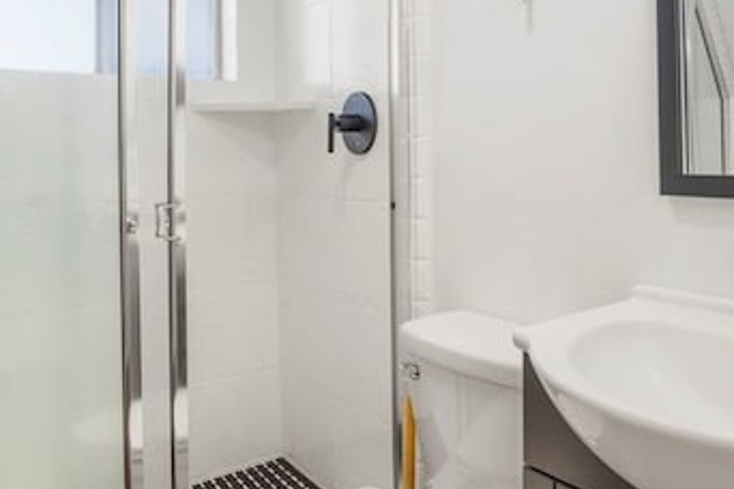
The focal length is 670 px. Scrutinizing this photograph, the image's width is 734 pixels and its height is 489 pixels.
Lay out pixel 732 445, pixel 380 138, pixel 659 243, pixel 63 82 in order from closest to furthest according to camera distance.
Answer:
pixel 732 445, pixel 659 243, pixel 63 82, pixel 380 138

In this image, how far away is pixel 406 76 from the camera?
1.73m

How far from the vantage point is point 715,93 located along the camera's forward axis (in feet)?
3.44

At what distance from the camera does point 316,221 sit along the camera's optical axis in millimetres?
2224

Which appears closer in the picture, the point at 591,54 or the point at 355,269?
the point at 591,54

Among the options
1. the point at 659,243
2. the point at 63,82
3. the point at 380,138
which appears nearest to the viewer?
the point at 659,243

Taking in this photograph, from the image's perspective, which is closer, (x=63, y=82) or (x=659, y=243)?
(x=659, y=243)

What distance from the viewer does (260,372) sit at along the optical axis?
8.27ft

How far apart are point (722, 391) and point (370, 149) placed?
1.18 meters

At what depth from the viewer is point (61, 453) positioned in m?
1.64

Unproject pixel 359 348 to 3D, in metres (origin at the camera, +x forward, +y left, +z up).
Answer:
(2.05, 0.01, -0.30)

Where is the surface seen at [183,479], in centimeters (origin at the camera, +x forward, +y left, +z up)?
(168, 41, -53)

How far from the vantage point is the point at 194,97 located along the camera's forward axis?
7.51 feet

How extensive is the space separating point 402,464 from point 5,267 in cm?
110

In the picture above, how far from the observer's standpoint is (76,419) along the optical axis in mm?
1625

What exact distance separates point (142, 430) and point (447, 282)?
0.77 metres

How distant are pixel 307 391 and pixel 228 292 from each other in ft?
1.42

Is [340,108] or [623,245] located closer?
[623,245]

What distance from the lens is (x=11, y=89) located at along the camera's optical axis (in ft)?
4.81

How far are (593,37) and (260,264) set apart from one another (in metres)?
1.55

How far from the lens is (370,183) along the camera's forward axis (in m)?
1.92

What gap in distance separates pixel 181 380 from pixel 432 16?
108 centimetres

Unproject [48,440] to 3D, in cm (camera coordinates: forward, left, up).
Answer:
(163, 69, -42)
